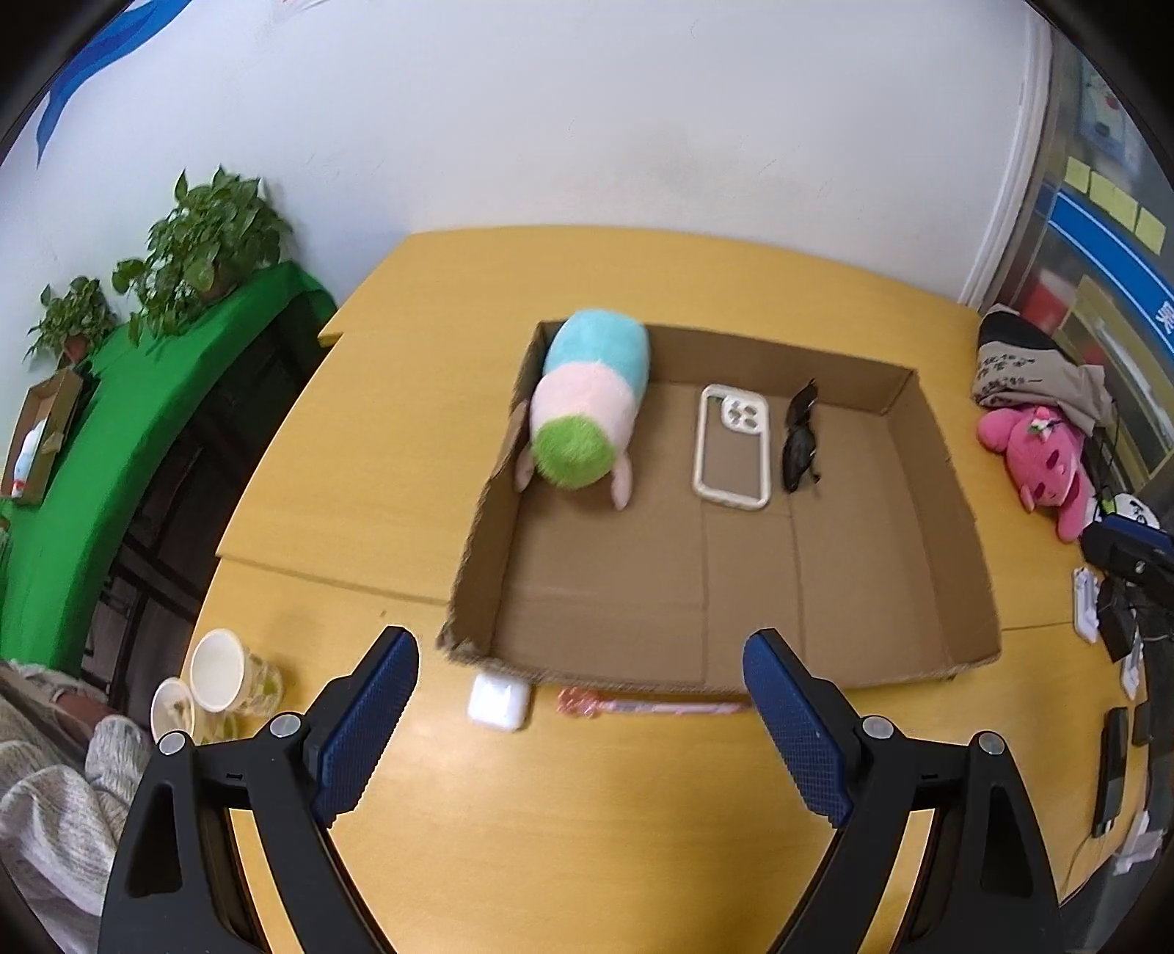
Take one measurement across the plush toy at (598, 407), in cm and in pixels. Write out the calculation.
Real size ≈ 8.8 cm
Edge pixels: (533, 395), (635, 414)
Size in the image = √((635 − 533)² + (414 − 395)²) = 104 px
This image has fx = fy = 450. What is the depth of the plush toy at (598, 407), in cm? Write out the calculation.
Distance = focal length × real size / size in the image = 450 × 8.8 / 104 = 38.1 cm
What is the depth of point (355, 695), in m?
0.078
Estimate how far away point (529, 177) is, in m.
0.714
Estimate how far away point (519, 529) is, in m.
0.398
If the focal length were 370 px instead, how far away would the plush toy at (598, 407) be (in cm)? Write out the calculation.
Distance = focal length × real size / size in the image = 370 × 8.8 / 104 = 31.3 cm
